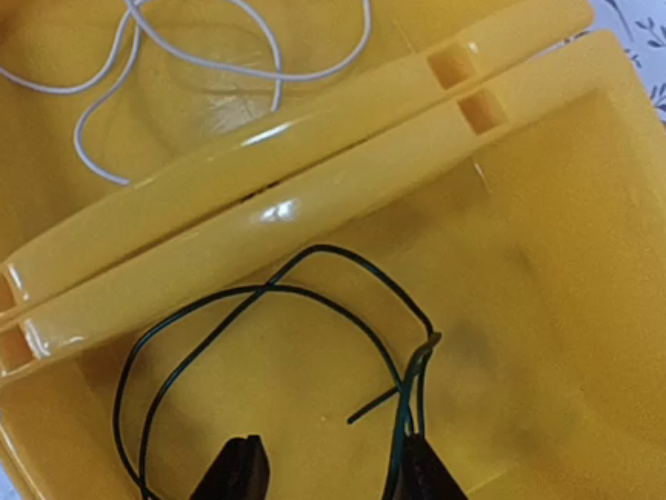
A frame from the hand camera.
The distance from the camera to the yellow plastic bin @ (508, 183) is 148 mm.
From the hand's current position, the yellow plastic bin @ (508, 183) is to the right.
